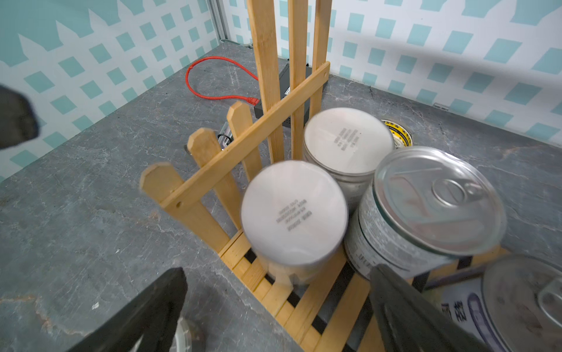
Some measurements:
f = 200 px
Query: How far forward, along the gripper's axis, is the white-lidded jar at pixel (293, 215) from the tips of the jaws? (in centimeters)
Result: Roughly 6.0 cm ahead of the tips.
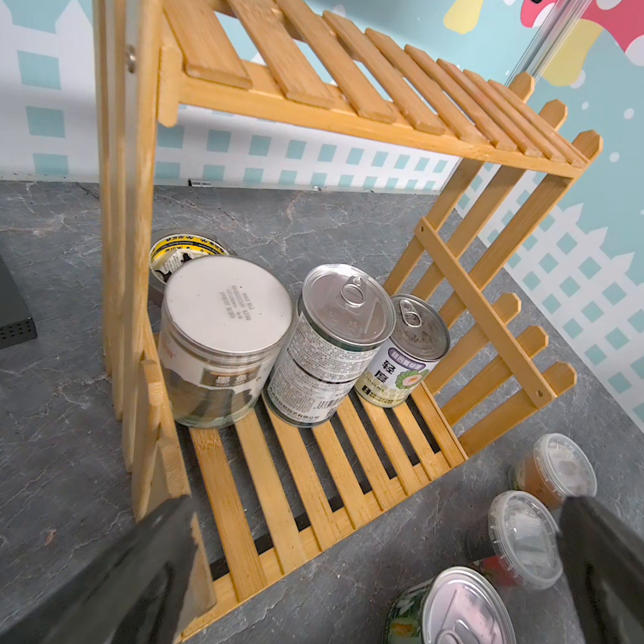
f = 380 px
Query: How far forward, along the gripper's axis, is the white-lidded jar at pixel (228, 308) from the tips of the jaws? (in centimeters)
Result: Roughly 16.7 cm ahead of the tips.
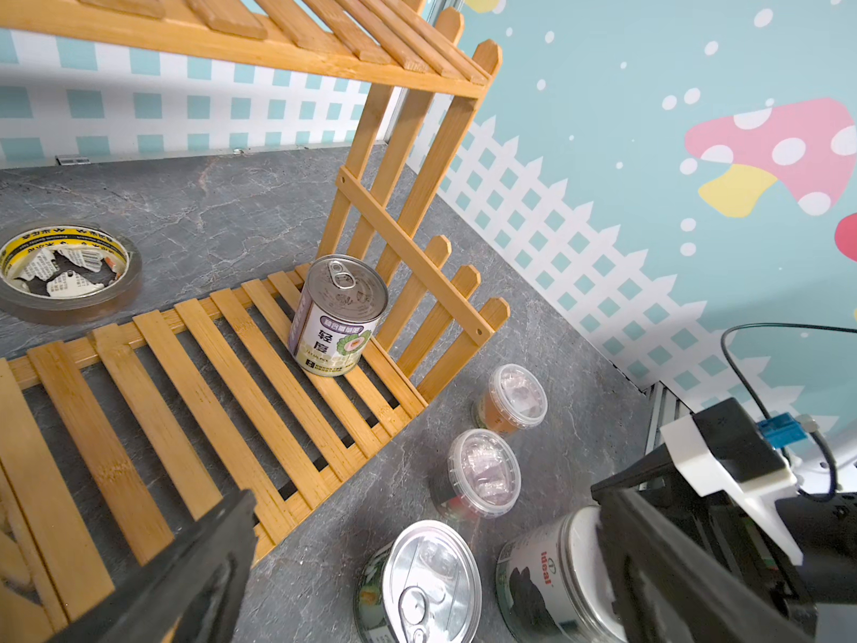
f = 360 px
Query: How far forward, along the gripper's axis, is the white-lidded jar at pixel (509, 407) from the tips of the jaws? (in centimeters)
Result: Roughly 22.9 cm ahead of the tips.
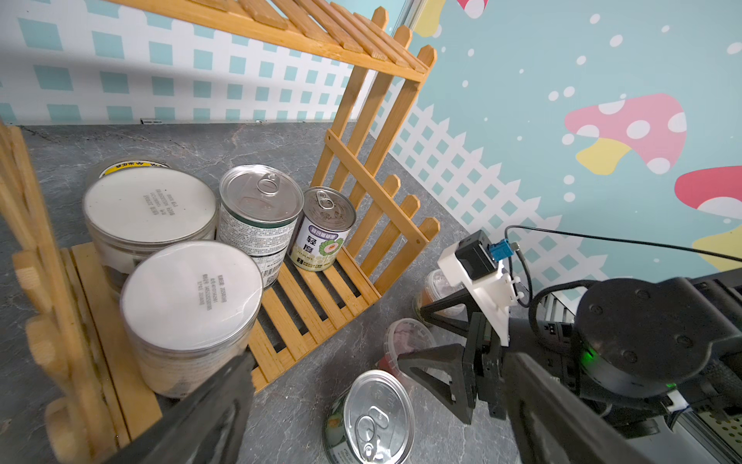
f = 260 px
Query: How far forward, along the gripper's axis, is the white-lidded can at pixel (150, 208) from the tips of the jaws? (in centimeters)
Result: Roughly 12.9 cm ahead of the tips.
